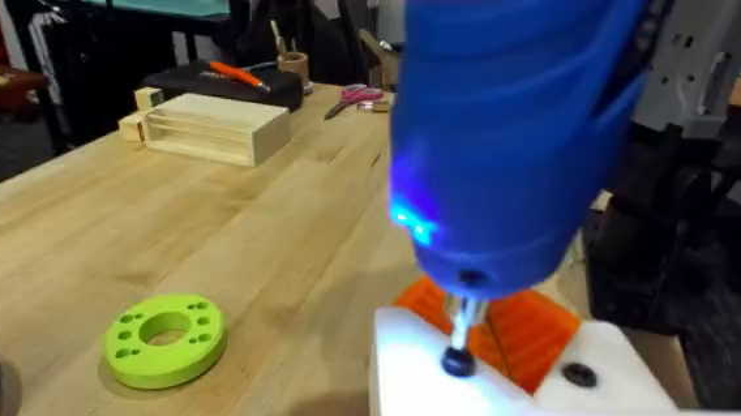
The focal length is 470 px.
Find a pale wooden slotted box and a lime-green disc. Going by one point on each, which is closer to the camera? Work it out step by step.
Pale wooden slotted box: pixel (227, 131), depth ~ 66.0 cm
Lime-green disc: pixel (151, 365), depth ~ 33.5 cm
Compare the depths: 33.5 < 66.0
Closer: lime-green disc
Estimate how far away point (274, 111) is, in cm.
70.4
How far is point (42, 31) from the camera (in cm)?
202.2
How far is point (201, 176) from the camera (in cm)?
63.0
